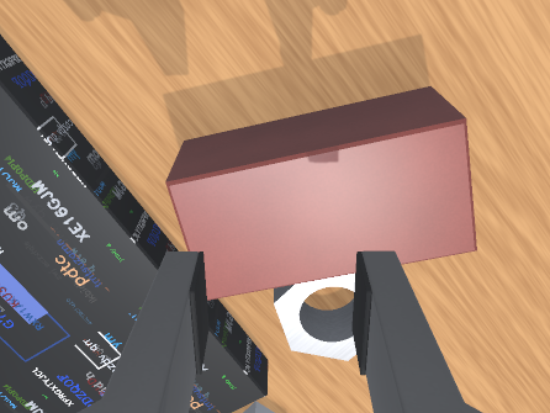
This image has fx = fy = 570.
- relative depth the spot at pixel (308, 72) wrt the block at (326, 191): 1 inch
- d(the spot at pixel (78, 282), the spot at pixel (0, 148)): 2 inches
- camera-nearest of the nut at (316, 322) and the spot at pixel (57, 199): the spot at pixel (57, 199)
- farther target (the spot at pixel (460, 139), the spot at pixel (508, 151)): the spot at pixel (508, 151)
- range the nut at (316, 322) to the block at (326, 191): 3 inches
